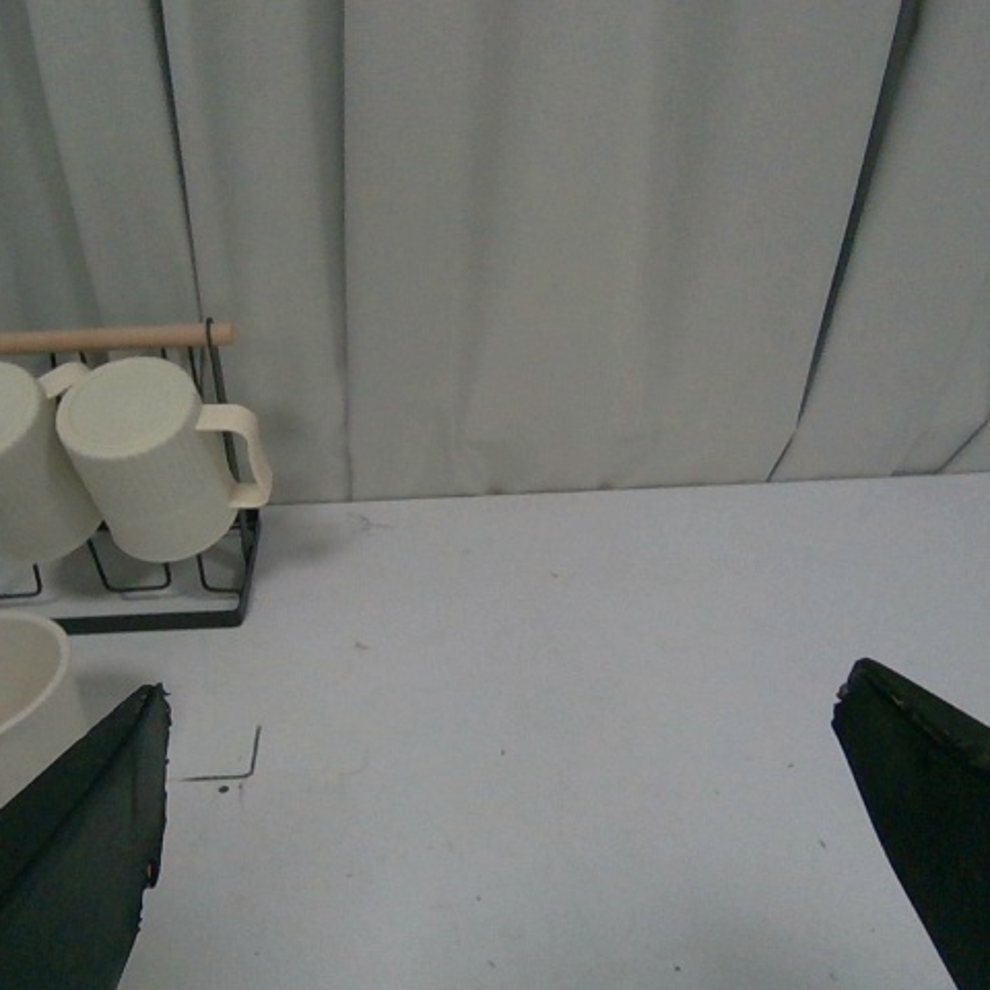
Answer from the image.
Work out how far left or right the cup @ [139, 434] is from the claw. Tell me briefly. For the cup @ [139, 434]: 0.146 m to the left.
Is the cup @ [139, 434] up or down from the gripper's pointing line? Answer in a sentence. To aim directly at the cup @ [139, 434], the end effector must shift, in its own frame, down.
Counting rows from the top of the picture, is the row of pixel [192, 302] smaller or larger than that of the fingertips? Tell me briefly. The row number is smaller for pixel [192, 302].
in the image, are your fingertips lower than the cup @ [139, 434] Yes.
